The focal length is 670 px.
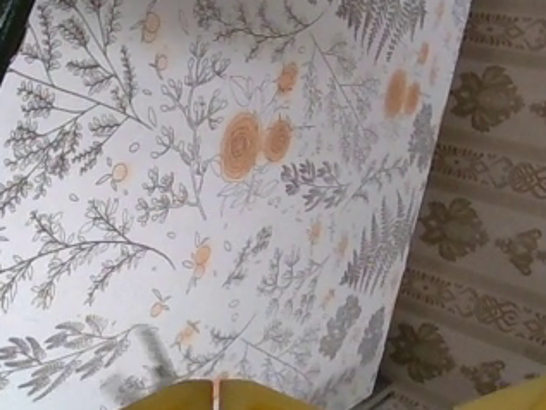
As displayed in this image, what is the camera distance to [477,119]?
717mm

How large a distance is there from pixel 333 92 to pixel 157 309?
199 millimetres

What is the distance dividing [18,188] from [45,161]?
0.054ft

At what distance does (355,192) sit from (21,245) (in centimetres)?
32.5

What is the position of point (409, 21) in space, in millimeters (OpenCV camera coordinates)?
(108, -147, 543)

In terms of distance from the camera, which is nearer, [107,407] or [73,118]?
[73,118]

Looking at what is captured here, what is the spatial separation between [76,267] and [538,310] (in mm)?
536

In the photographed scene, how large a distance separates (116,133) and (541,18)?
532 mm

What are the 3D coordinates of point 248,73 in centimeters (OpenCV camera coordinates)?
(-1.4, -7.4, 37.2)

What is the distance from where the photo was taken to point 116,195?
1.008 feet

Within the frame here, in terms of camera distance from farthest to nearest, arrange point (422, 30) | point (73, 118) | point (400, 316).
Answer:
1. point (400, 316)
2. point (422, 30)
3. point (73, 118)

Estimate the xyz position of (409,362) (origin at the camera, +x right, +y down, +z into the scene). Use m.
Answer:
(0.147, 0.172, 0.766)

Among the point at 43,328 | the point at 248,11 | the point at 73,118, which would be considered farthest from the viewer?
the point at 248,11

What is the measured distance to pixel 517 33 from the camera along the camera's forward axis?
2.275 feet

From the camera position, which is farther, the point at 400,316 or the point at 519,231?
the point at 400,316

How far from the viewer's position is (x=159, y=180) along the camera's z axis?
1.084ft

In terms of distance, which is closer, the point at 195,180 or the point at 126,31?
the point at 126,31

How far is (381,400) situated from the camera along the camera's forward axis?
76.2cm

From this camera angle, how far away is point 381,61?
1.699 ft

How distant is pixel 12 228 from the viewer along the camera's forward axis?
26.0cm

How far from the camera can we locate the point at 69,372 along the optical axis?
313 millimetres

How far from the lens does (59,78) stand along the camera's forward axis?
259mm

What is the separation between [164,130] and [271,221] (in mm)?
136
